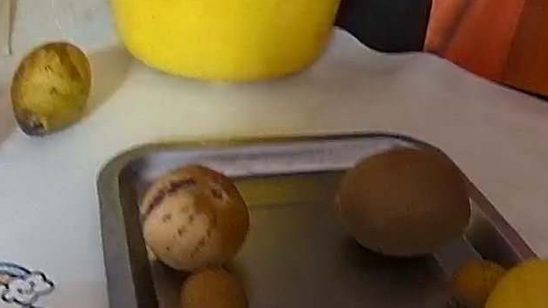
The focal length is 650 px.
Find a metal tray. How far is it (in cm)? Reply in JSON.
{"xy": [310, 297], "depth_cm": 29.4}
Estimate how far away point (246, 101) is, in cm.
45.2
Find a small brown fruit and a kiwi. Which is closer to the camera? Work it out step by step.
Small brown fruit: pixel (213, 297), depth ≈ 25.5 cm
Kiwi: pixel (403, 200), depth ≈ 30.3 cm
Comparison: 25.5 < 30.3
Closer: small brown fruit
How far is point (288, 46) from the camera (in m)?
0.45
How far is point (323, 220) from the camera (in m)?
0.34
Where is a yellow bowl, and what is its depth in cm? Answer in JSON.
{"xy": [228, 17], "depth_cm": 41.4}
